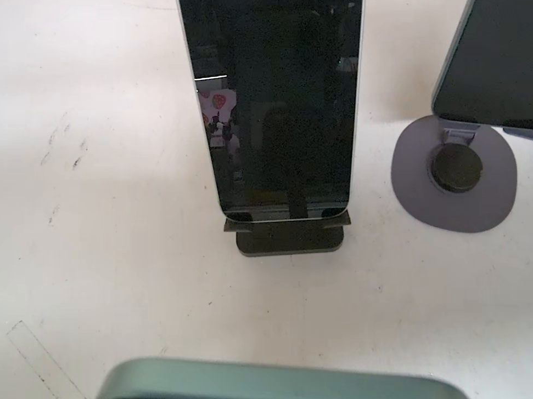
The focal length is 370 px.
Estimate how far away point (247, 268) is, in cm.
24.2
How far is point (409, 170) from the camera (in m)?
0.255
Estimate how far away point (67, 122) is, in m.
0.280
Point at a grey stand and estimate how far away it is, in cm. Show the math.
Pixel: (452, 160)
Edges: (392, 164), (516, 187)
Size in pixels = √((516 − 392)² + (187 − 164)²) = 126 px
True size ≈ 8.3 cm
Depth = focal length × true size / size in pixels = 370 × 8.3 / 126 = 24.4 cm
